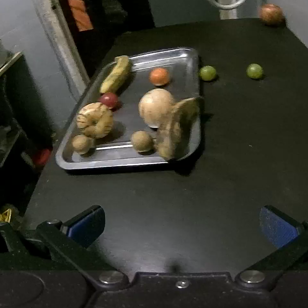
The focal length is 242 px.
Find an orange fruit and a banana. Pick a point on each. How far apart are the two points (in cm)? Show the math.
Orange fruit: at (159, 76), depth ~ 40.2 cm
Banana: at (115, 77), depth ~ 41.5 cm
Gap in the image plane ~ 8.4 cm
Depth gap = 41.5 - 40.2 = 1.3 cm
Distance = sqrt(gap in the image plane**2 + depth gap**2) = sqrt(8.4**2 + 1.3**2) = 8.5 cm
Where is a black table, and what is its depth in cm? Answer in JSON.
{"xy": [244, 169], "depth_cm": 27.3}
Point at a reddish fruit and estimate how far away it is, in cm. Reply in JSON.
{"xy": [271, 13], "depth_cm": 52.3}
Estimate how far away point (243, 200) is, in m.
0.25
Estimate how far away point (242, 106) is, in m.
0.35
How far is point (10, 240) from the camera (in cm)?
6.5
